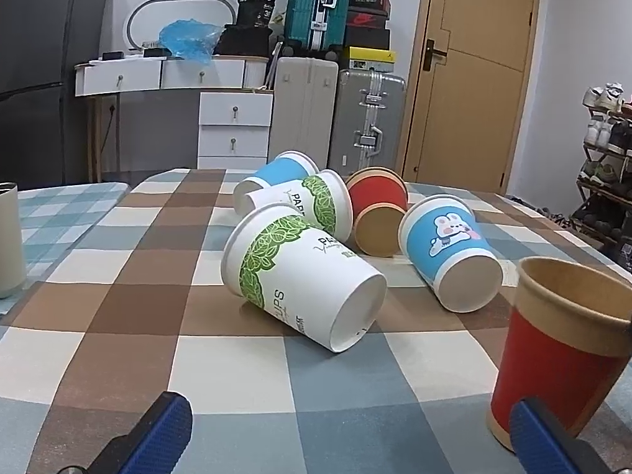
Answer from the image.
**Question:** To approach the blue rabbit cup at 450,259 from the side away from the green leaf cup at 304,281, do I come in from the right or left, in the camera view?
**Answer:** right

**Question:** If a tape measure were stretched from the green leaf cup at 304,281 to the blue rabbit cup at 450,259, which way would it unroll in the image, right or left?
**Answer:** right

